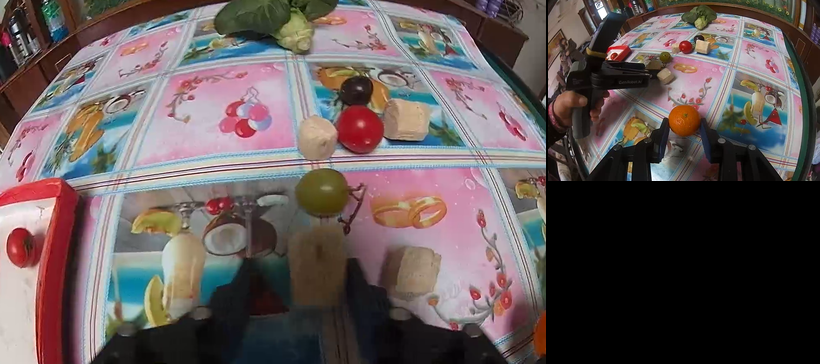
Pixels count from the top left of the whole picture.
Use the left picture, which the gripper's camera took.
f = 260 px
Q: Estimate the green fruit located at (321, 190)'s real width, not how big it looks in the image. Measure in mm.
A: Approx. 27 mm.
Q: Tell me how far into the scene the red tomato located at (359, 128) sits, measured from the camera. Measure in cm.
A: Approx. 14.7 cm.
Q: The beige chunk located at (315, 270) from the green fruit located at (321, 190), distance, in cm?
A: Approx. 4.1 cm.
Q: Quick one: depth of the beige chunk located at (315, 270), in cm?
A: Approx. 10.7 cm.
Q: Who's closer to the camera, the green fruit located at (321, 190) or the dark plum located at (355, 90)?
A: The green fruit.
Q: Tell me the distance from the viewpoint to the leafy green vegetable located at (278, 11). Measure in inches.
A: Approx. 8.3 in.
